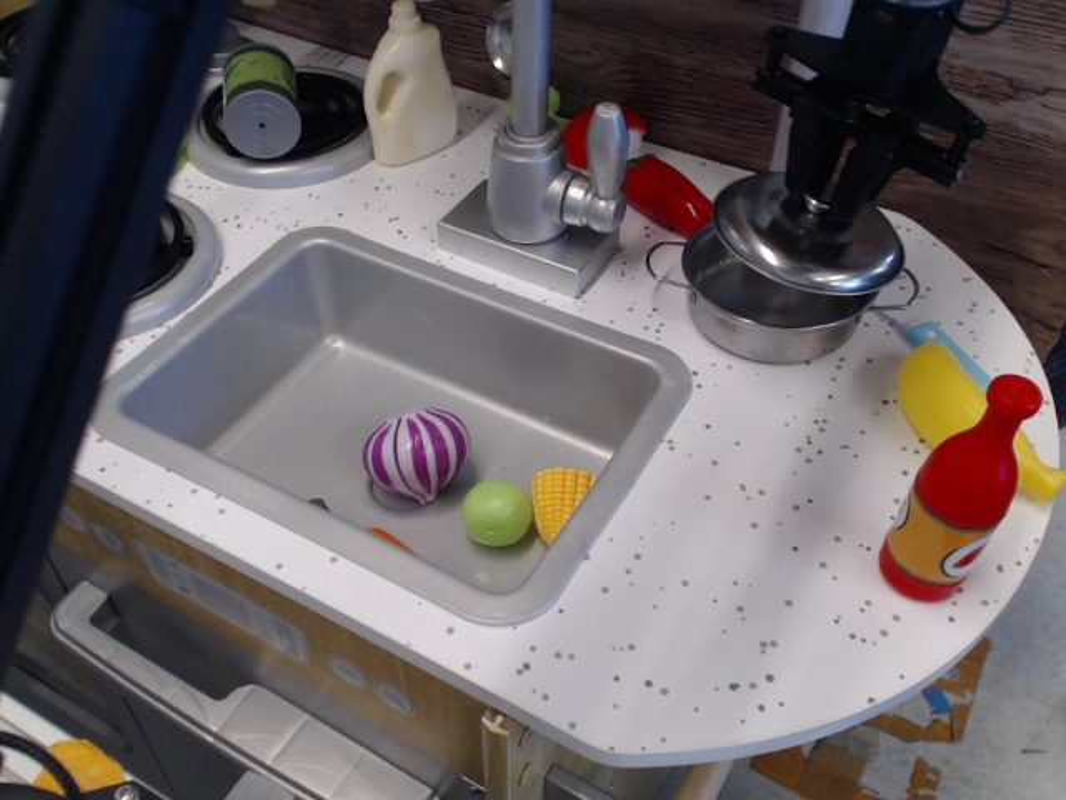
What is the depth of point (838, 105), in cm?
43.9
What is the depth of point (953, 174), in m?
0.416
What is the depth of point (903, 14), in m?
0.387
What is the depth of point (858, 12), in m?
0.399
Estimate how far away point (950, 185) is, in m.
0.420
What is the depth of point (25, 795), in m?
0.265
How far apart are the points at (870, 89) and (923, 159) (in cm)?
3.7
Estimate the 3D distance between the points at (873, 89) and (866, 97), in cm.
0.4
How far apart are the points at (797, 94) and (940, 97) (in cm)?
6.0
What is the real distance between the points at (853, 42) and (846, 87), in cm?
1.8
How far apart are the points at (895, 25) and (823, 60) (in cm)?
4.0
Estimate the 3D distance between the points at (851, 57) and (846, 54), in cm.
0.3
